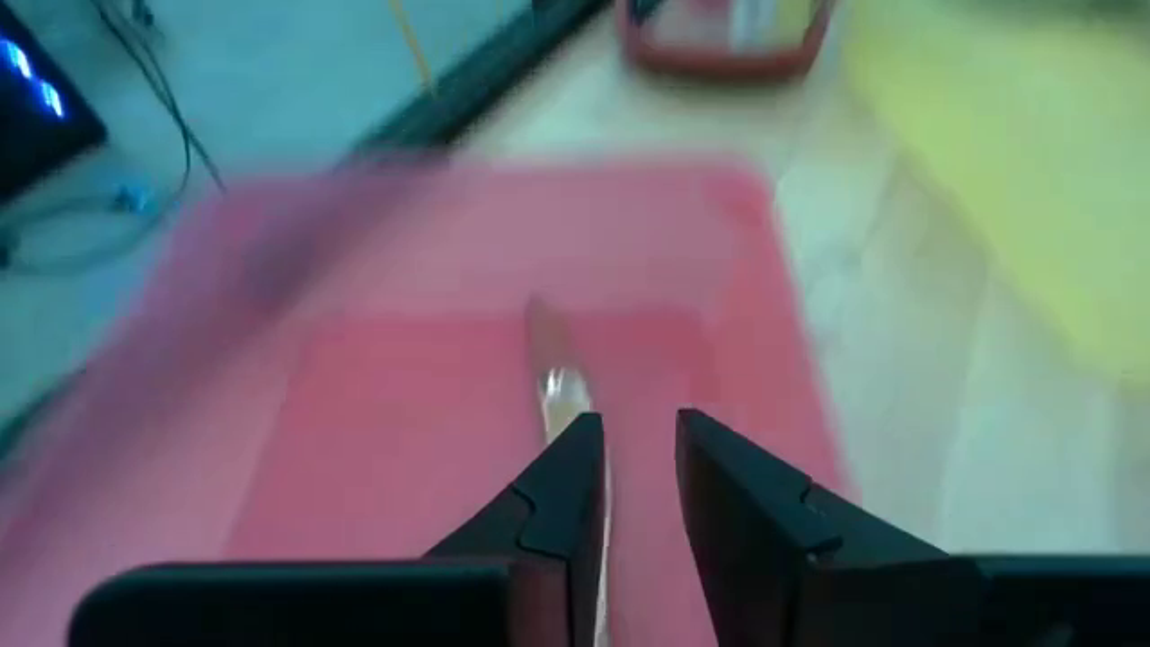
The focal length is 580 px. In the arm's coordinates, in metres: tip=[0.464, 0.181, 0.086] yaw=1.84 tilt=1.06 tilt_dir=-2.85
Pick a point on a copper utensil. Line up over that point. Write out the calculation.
Copper utensil: pixel (550, 367)
Going straight down, the gripper lands at: (625, 573)
Gap right in the picture: about -0.023 m
Gap up in the picture: about 0.074 m
Picture right, in the arm's axes = (cos(yaw), sin(yaw)) = (cos(1.84), sin(1.84)) = (-0.266, 0.964)
Picture up, in the arm's axes = (-sin(yaw), cos(yaw)) = (-0.964, -0.266)
Move = gap right * picture right + gap up * picture up = -0.023 * (-0.266, 0.964) + 0.074 * (-0.964, -0.266) = (-0.065, -0.042) m
Goal = tip + move = (0.464, 0.181) + (-0.065, -0.042) = (0.399, 0.139) m
Length of the move = sqrt((-0.065)^2 + (-0.042)^2) = 0.077 m
Lined up already (within 0.02 m)? 0.077 >= 0.02, so no
